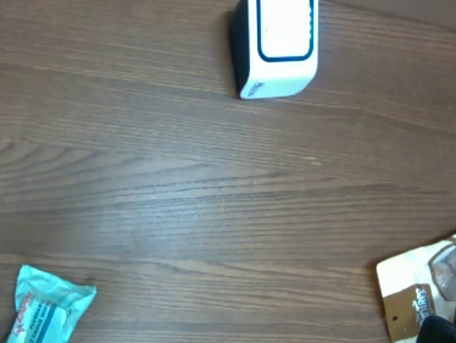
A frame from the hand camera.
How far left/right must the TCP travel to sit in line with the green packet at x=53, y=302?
Left 0.146 metres
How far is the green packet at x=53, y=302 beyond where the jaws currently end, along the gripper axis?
0.251 metres
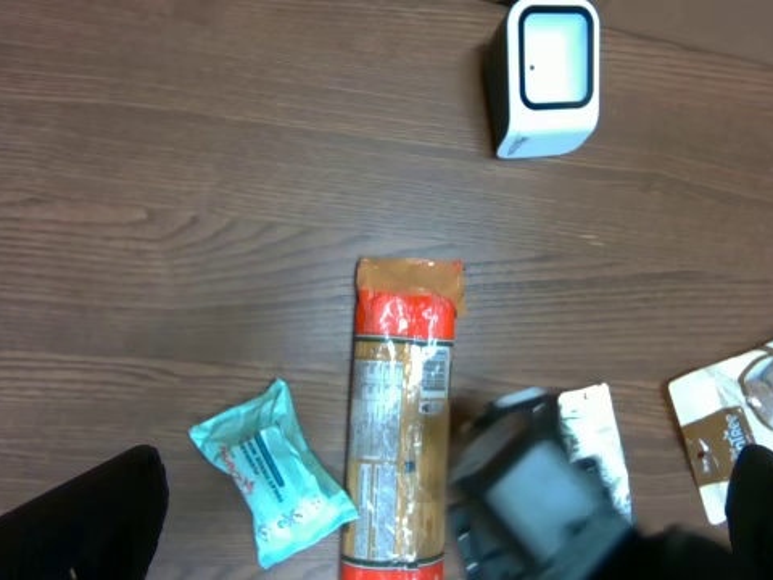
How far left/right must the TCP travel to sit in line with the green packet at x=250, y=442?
Left 0.143 metres
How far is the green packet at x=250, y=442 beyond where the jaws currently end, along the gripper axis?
0.241 metres
